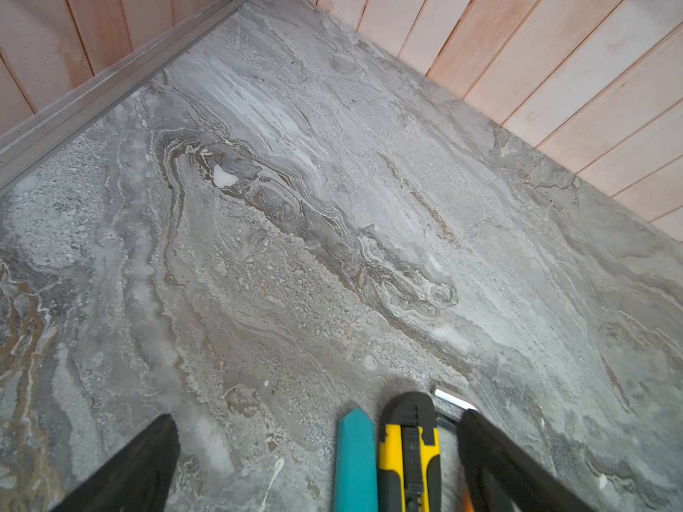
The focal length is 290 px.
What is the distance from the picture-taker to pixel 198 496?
0.482ft

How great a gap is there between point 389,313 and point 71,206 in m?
0.243

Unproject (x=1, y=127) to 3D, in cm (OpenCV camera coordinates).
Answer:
(-28.9, -10.2, 22.0)

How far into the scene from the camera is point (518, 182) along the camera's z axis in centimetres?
39.2

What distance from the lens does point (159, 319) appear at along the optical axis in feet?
0.570

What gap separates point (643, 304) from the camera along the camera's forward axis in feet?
1.244

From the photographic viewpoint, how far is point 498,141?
419 mm

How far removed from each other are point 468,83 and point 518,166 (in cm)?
14.1

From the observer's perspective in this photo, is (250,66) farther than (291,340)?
Yes

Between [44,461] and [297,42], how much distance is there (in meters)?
0.414

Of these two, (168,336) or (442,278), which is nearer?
(168,336)

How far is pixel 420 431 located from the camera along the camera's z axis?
19.2 centimetres

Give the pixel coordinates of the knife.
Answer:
(407, 452)

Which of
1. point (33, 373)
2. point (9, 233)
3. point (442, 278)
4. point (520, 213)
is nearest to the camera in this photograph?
point (33, 373)

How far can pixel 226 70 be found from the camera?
287 mm

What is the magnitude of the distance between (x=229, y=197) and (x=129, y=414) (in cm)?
15.3

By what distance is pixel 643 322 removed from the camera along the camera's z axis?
0.365 meters

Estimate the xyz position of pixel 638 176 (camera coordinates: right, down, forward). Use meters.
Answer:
(0.437, -0.110, 0.470)
